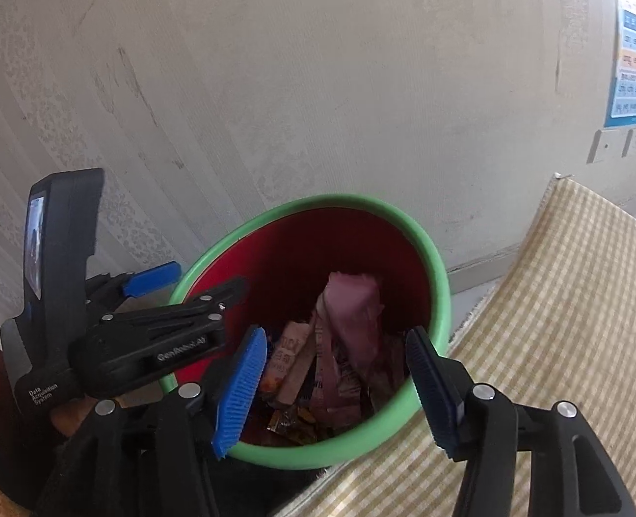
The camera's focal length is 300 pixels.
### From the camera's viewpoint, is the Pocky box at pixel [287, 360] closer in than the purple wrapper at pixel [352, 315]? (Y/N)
N

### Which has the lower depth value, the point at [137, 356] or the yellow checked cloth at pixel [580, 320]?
point at [137, 356]

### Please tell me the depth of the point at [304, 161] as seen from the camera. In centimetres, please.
39.6

